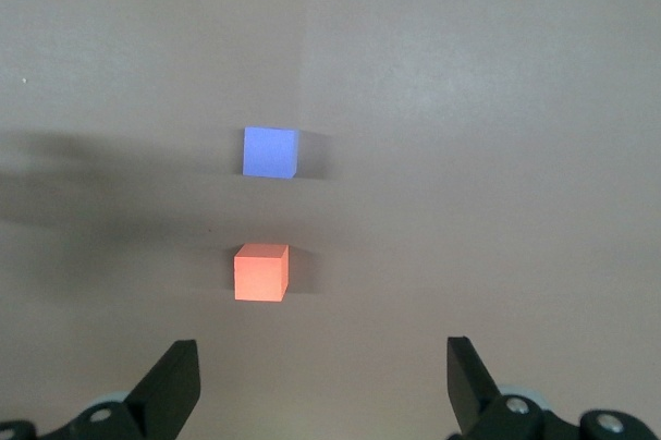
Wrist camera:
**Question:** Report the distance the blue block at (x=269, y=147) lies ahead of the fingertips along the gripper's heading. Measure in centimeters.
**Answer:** 36.0 cm

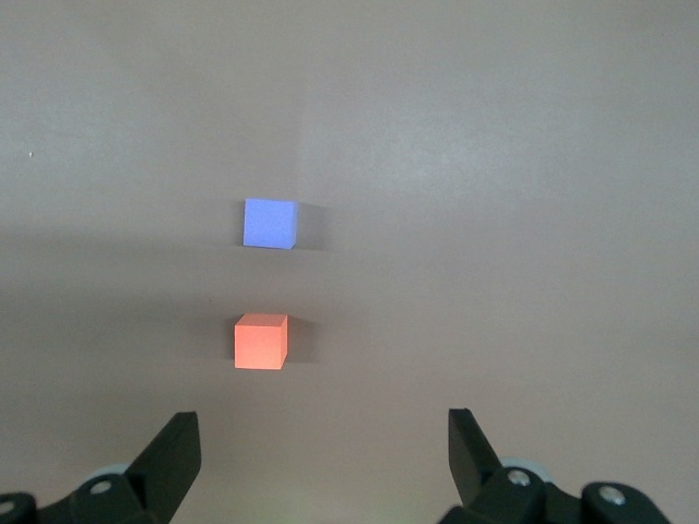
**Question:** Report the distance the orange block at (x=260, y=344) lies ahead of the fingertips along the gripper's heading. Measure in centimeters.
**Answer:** 39.1 cm

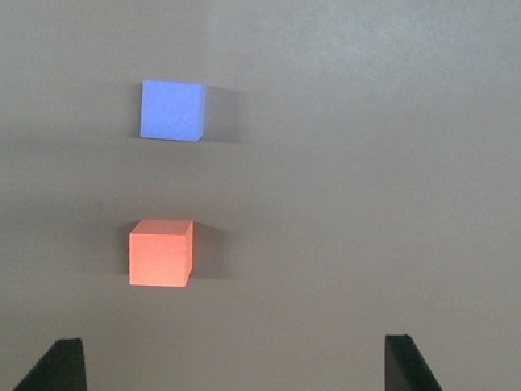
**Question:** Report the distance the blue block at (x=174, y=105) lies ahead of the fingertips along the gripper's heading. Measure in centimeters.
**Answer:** 37.6 cm

